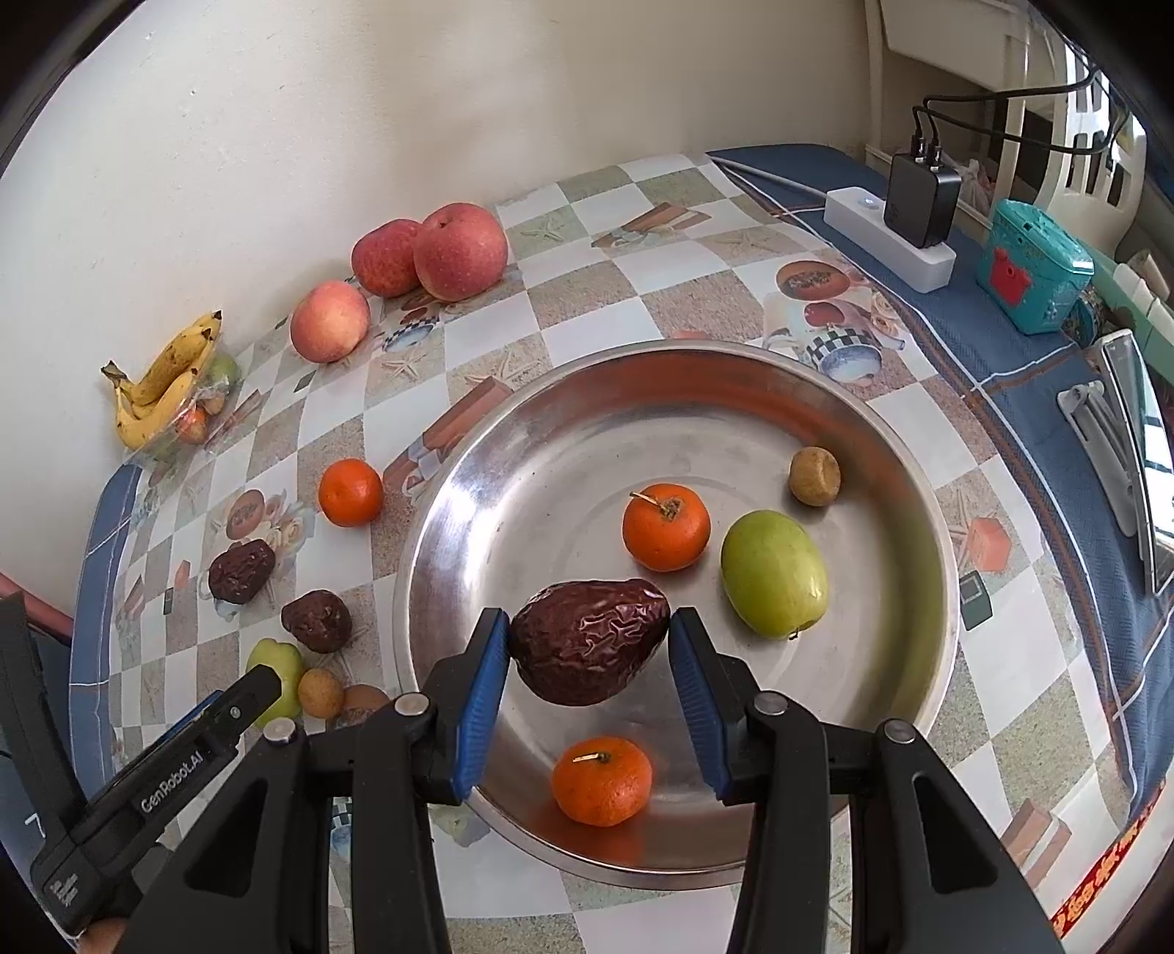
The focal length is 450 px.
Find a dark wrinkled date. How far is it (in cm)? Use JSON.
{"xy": [580, 641], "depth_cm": 10.7}
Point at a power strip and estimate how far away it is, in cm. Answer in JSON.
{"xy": [853, 210], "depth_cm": 24.8}
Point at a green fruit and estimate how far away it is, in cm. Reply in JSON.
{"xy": [772, 568], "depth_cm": 14.9}
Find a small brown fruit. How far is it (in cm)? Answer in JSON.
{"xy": [813, 481], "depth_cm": 17.5}
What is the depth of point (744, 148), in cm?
37.1
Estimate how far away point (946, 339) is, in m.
0.200
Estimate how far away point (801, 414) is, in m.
0.192
